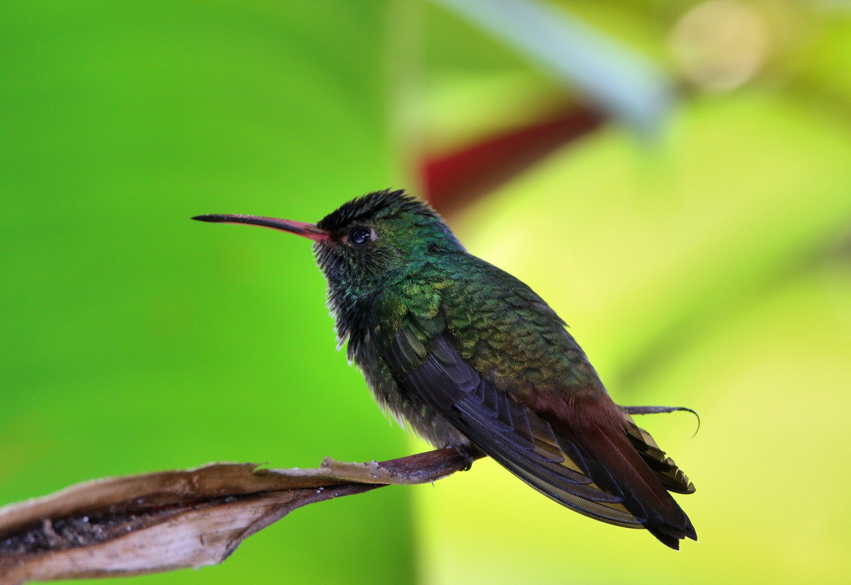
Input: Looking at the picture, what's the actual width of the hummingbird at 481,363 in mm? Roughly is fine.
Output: A gripper closing on the hummingbird at 481,363 needs an opening of about 28 mm.
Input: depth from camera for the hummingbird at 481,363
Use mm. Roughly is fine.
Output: The distance from the camera to the hummingbird at 481,363 is 189 mm.
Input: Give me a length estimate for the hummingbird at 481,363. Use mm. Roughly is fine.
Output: At full length, the hummingbird at 481,363 measures close to 93 mm.
